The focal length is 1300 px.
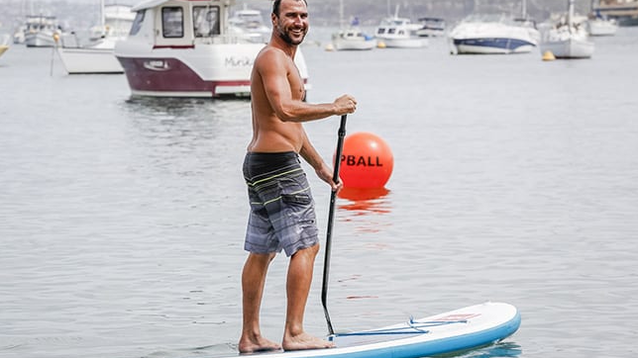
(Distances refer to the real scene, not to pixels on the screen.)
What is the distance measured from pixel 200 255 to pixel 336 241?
1.43 metres

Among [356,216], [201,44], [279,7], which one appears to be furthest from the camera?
[201,44]

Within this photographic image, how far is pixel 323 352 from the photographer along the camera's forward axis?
24.4ft

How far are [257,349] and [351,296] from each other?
7.37 feet

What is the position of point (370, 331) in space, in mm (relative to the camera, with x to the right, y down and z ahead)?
(310, 931, 7942)

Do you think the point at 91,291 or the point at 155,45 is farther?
the point at 155,45

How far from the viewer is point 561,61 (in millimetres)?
78777

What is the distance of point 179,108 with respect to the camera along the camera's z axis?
1281 inches

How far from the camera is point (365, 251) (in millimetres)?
11681

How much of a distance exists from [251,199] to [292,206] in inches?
10.7

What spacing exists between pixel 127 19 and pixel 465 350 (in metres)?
66.2

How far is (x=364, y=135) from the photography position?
16.4 m

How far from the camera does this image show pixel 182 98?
36.4 metres

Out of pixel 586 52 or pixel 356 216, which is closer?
pixel 356 216

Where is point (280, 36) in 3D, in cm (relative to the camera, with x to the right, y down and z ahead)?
(-21, -79, 716)

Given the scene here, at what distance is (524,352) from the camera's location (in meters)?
8.09

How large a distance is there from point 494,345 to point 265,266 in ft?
5.51

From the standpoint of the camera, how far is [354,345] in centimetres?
765

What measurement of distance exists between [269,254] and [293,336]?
491mm

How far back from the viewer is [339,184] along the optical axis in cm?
751

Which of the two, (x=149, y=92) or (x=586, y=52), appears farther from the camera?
(x=586, y=52)

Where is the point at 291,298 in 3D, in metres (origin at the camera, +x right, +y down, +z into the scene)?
(-0.15, 0.67, 7.36)

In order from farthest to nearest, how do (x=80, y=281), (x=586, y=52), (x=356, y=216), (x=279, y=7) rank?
(x=586, y=52) → (x=356, y=216) → (x=80, y=281) → (x=279, y=7)
